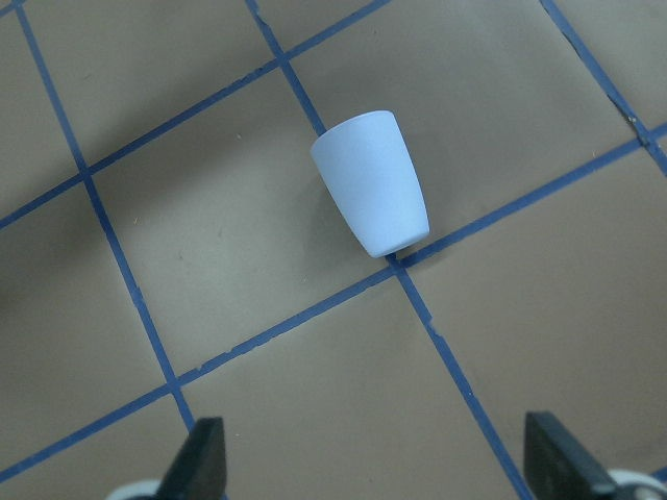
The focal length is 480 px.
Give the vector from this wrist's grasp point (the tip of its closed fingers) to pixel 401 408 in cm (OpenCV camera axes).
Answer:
(4.5, 7.7, 25.4)

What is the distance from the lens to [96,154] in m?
0.506

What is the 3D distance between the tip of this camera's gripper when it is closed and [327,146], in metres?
0.268

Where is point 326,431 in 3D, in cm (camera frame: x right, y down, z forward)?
(-0.7, 15.8, 42.4)

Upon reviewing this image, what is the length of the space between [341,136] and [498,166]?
5.86 inches

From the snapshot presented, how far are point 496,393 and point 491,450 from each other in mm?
46

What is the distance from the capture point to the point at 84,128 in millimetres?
513

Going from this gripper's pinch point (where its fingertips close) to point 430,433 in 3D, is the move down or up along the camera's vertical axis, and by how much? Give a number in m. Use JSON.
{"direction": "down", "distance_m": 0.096}

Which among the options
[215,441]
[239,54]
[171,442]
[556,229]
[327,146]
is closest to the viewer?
[215,441]

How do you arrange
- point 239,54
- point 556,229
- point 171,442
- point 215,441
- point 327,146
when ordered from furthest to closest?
1. point 239,54
2. point 171,442
3. point 556,229
4. point 327,146
5. point 215,441

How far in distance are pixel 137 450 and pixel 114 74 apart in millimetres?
385

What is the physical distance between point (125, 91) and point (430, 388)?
1.405 ft

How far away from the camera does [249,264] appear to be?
0.458 metres

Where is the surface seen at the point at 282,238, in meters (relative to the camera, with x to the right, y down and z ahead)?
(-0.049, -0.013, 0.456)

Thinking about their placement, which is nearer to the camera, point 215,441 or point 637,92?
point 215,441

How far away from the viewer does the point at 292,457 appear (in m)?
0.426

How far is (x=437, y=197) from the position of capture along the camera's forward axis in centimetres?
43.5

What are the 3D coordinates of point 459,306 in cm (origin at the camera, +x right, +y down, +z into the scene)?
(10.7, 4.8, 41.8)

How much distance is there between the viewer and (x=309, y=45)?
0.479 metres

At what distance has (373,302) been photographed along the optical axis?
432 mm

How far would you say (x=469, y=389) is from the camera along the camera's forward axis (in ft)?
1.336

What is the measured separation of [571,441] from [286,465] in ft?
1.142

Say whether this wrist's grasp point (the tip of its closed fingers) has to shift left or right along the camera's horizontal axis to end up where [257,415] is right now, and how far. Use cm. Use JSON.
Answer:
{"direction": "left", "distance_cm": 8.2}

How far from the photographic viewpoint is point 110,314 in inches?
18.79

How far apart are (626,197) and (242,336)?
1.171 ft

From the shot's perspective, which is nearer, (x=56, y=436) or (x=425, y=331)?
(x=425, y=331)

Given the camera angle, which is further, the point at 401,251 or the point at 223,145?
the point at 223,145
